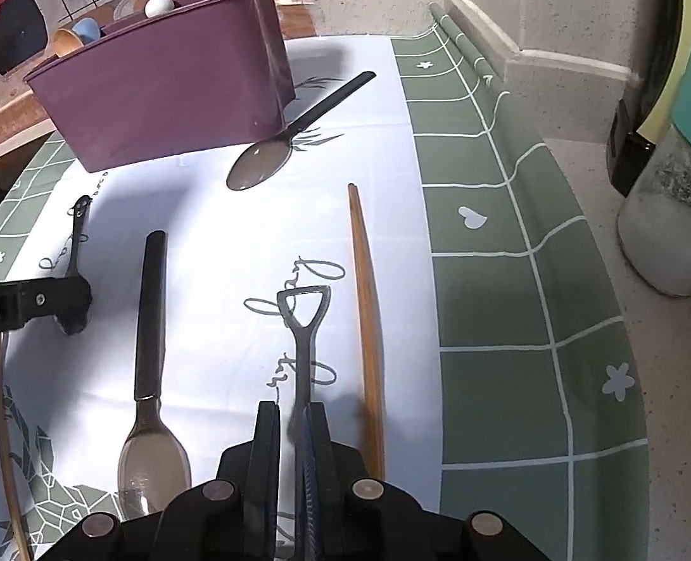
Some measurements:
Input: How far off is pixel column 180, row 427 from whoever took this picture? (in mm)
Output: It's about 139mm away.
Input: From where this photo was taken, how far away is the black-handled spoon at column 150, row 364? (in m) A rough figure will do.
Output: 0.15m, roughly.
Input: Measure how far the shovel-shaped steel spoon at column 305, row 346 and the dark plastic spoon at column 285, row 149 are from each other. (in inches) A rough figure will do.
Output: My estimate is 5in.
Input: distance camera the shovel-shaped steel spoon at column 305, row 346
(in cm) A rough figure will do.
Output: Depth: 16cm.
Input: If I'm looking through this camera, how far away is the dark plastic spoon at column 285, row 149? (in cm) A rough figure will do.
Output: Somewhere near 24cm.
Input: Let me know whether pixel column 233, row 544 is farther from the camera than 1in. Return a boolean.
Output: True
